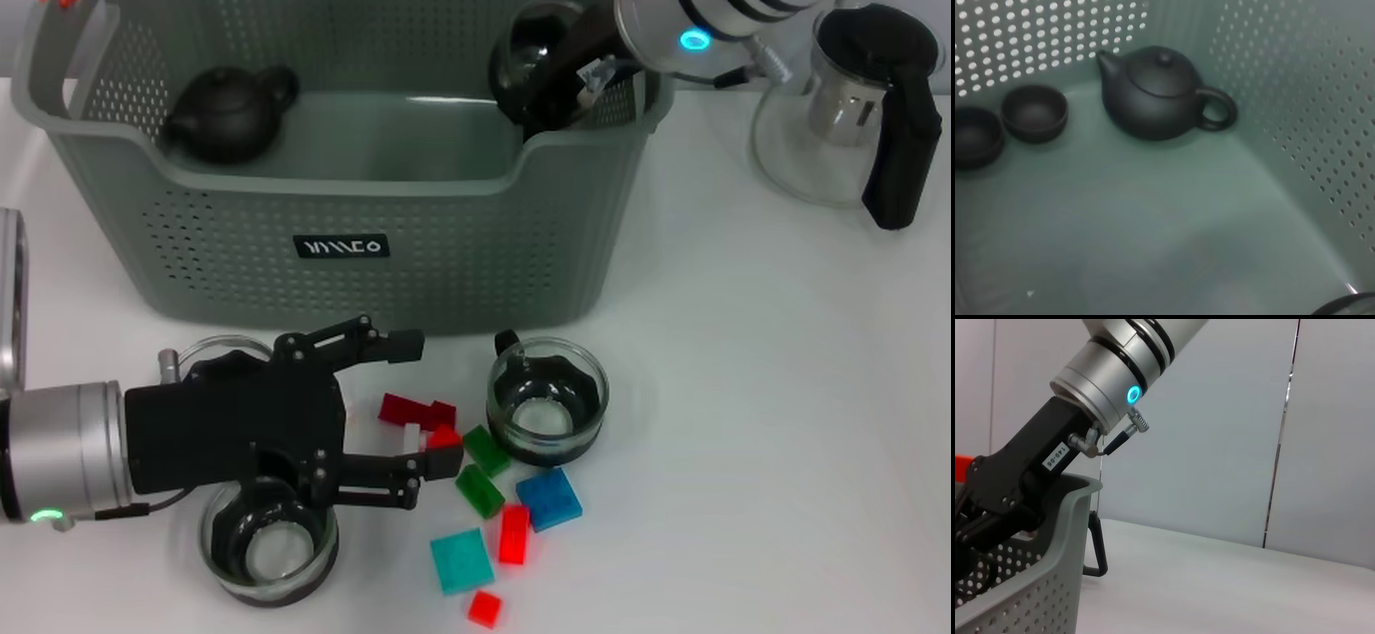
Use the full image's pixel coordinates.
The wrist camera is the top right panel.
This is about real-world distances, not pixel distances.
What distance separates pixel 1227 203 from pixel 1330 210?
72mm

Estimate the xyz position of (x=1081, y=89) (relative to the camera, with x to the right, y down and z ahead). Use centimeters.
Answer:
(-6.8, -5.5, 41.4)

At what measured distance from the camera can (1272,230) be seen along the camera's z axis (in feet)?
1.23

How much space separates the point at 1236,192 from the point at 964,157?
19.6 cm

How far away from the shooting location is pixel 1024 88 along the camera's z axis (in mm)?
382

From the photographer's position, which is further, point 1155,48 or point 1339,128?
point 1155,48

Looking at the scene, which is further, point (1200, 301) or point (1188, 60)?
point (1188, 60)

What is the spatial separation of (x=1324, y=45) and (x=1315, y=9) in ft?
0.07

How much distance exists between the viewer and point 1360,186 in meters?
0.34

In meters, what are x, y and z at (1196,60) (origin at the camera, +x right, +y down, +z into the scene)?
(0.026, -0.080, 0.423)

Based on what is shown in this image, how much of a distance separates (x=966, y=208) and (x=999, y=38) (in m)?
0.12

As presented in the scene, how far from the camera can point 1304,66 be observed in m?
0.34

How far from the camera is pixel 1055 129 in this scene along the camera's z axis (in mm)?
371

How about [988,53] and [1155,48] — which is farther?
[1155,48]

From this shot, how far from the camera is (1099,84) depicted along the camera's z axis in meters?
0.42

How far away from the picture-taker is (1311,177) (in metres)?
0.37

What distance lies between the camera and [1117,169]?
1.266 ft

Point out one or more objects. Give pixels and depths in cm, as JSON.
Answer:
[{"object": "matte black round teapot", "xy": [1160, 95], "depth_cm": 37.5}]
